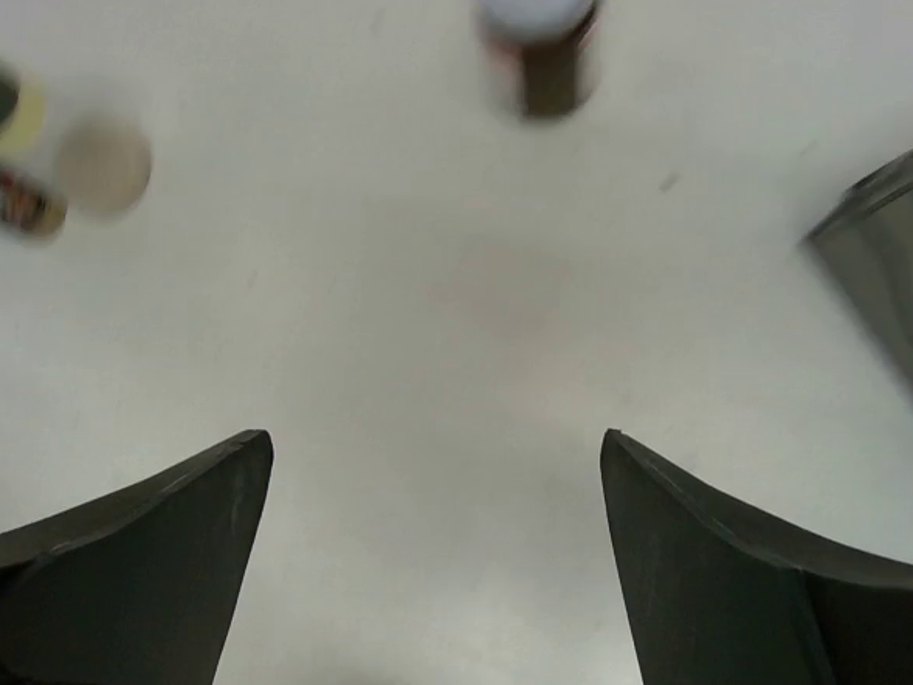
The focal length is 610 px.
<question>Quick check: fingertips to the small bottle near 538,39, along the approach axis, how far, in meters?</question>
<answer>Along the tool axis, the small bottle near 538,39 sits beyond the tool tip by 0.223 m.</answer>
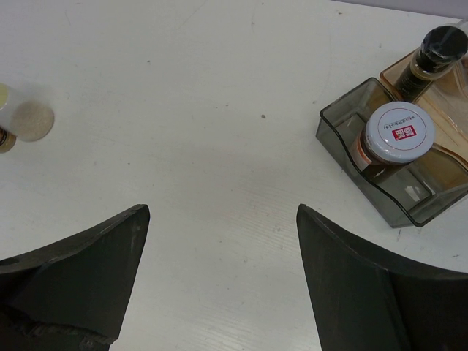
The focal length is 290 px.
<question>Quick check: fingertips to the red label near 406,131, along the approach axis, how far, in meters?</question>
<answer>Along the tool axis, the red label near 406,131 sits beyond the tool tip by 0.129 m.</answer>
